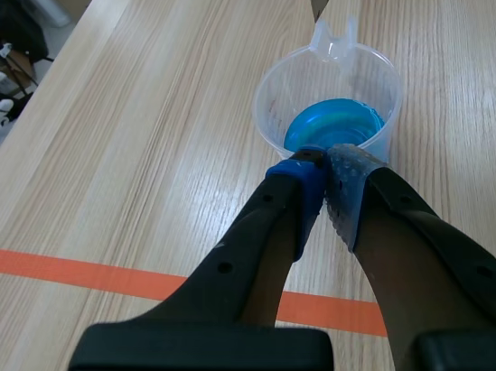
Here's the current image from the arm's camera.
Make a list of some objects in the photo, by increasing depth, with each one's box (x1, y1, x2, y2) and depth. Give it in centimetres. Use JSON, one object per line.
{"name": "clear plastic cup", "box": [253, 18, 402, 162], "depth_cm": 25.6}
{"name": "cardboard box", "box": [0, 51, 34, 96], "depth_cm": 174.5}

